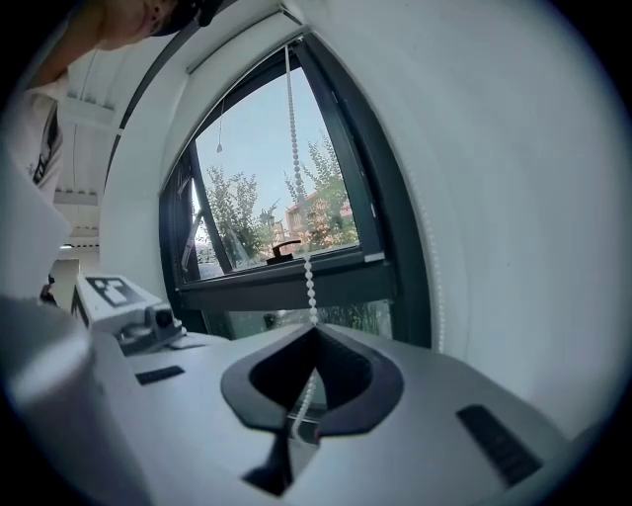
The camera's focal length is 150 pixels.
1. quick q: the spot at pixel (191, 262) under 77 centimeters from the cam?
yes
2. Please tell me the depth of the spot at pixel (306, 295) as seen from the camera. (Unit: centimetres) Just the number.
28.6
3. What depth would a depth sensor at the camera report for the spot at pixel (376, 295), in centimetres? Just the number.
24.7
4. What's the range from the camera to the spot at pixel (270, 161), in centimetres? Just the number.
49.0
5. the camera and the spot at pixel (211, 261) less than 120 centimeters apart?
yes
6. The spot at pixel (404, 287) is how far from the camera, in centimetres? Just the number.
18.4
